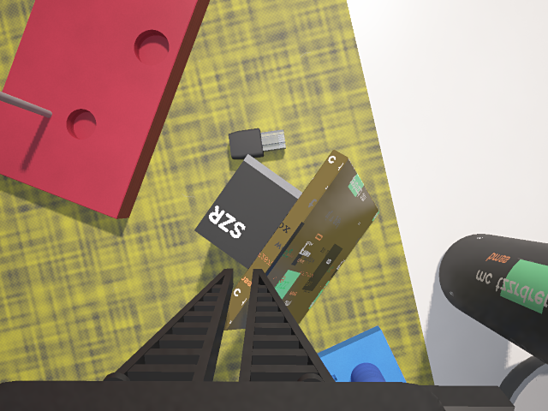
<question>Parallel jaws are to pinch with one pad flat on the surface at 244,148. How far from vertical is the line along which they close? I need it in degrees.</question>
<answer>0</answer>
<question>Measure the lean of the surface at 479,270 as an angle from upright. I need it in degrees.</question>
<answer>0</answer>
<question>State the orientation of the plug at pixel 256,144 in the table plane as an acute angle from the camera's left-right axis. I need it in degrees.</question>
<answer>8</answer>
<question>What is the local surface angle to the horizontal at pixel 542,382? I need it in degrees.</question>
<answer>0</answer>
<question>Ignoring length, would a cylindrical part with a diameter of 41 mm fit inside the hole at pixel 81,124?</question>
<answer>nope</answer>
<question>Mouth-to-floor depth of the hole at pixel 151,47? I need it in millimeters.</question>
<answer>8</answer>
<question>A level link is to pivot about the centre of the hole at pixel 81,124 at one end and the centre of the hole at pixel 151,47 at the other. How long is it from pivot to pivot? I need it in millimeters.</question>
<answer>65</answer>
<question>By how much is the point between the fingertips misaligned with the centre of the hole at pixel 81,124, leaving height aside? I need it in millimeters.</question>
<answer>135</answer>
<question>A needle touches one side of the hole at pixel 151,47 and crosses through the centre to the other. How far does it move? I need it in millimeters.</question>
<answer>22</answer>
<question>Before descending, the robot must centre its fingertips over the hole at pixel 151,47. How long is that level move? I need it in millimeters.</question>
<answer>140</answer>
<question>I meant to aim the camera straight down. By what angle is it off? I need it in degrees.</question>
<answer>2</answer>
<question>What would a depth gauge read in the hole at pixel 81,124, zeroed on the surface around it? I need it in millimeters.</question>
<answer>8</answer>
